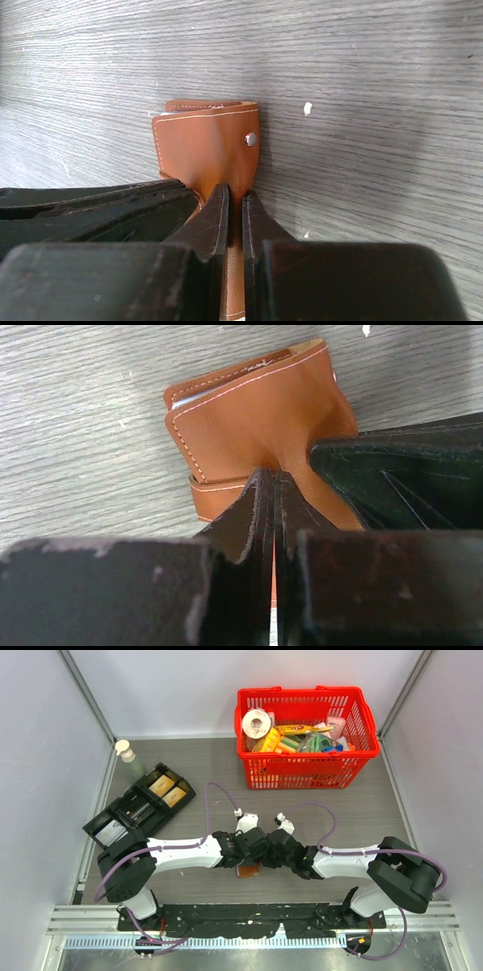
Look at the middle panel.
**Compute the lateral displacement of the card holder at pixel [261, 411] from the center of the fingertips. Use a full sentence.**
The left/right displacement of the card holder at pixel [261, 411] relative to the tool tip is 4 millimetres left.

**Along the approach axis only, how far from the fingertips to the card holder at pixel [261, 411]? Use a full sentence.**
The along-axis distance from the fingertips to the card holder at pixel [261, 411] works out to 16 millimetres.

